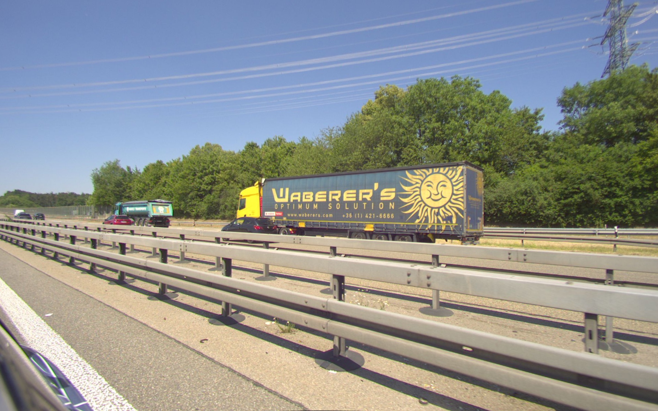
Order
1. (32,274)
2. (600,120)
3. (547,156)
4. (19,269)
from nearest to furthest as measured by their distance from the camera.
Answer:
(32,274) < (19,269) < (600,120) < (547,156)

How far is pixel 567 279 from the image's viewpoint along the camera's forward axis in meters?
8.63

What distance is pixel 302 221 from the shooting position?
817 inches

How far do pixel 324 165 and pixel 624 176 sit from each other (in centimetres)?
2920

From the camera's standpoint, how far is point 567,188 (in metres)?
30.5

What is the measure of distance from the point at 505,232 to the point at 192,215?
57.7m

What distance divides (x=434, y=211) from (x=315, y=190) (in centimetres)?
733

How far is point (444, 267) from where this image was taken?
10.6 m

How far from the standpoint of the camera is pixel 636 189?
28.5 meters

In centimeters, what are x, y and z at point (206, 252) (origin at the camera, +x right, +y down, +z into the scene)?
(-341, 136, 996)

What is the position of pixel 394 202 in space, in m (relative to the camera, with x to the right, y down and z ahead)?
(3.46, -0.11, 16.81)

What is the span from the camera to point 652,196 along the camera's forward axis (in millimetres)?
27736

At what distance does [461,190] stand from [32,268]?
15285 mm

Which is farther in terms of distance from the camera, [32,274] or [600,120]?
[600,120]

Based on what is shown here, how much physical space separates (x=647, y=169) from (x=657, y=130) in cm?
360

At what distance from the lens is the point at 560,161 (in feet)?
109

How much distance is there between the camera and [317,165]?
4804 centimetres

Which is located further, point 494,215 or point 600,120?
point 600,120

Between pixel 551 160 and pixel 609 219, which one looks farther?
pixel 551 160

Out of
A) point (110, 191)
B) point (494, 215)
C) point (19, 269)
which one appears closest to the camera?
point (19, 269)

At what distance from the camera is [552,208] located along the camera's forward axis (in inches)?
1232

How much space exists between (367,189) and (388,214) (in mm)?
1826

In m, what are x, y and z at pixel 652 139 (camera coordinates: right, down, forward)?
(27.15, -5.19, 28.28)
